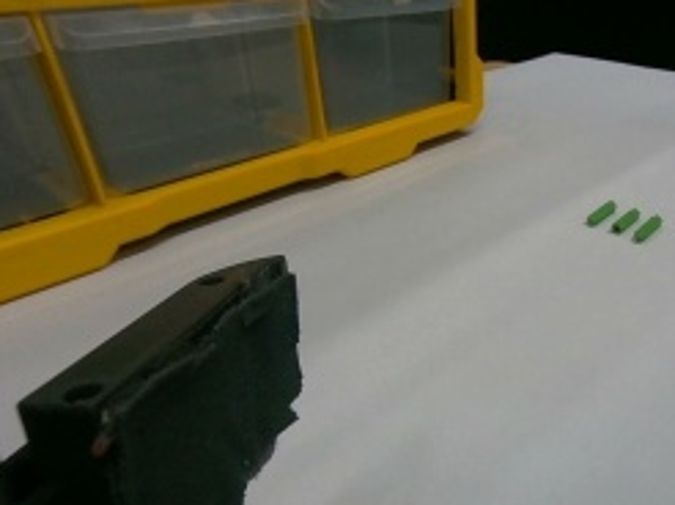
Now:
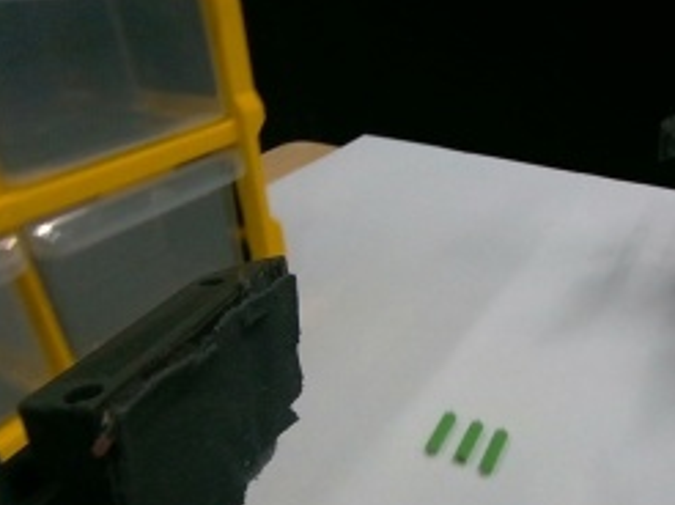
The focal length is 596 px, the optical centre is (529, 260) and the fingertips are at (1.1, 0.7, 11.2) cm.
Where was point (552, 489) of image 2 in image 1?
out of view
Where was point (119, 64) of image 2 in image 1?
out of view
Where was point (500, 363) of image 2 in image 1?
[662, 184]
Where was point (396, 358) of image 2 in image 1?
[567, 173]
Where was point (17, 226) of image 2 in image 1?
out of view
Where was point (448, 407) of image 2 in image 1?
[610, 199]
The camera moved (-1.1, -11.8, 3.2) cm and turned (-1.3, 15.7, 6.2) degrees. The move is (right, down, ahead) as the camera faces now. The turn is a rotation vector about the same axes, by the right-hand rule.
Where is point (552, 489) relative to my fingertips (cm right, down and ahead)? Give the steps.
Match in image 1: out of view, so can't triangulate
Estimated depth ~ 27.2 cm
Right of the camera = (x - centre x) * depth / focal length = (552 - 529) * 27.2 / 596 = 1.0 cm
Down from the camera = (y - centre y) * depth / focal length = (489 - 260) * 27.2 / 596 = 10.5 cm
From the fingertips = (right, down, depth) - fingertips = (1.0, 10.5, 27.2) - (1.1, 0.7, 11.2) = (-0.1, 9.8, 16.0) cm
If I closed now, would that point be between the fingertips? no
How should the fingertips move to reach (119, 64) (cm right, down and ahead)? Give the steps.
Match in image 1: out of view, so can't triangulate
Estimated depth ~ 26.0 cm
Right of the camera ~ -18.1 cm
Down from the camera ~ -8.6 cm
From the fingertips = (right, down, depth) - fingertips = (-18.1, -8.6, 26.0) - (1.1, 0.7, 11.2) = (-19.2, -9.3, 14.8) cm
If I closed now, would that point be between the fingertips? no
